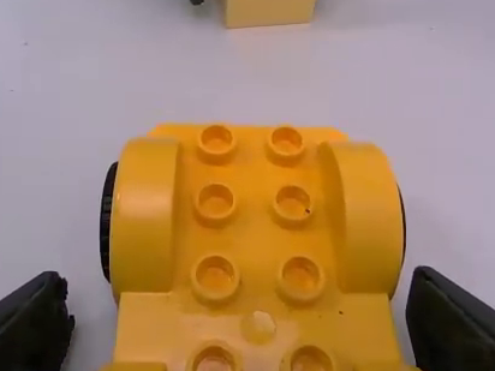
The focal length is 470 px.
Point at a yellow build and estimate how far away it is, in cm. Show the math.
Position in the image: (258, 237)
Endpoints: (111, 265), (400, 265)
Apparent size = 400 - 111 = 289 px
Real size ≈ 5.1 cm
Distance = focal length × real size / apparent size = 470 × 5.1 / 289 = 8.3 cm
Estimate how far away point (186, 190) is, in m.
0.096
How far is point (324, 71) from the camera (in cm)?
16.0
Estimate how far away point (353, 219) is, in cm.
8.6
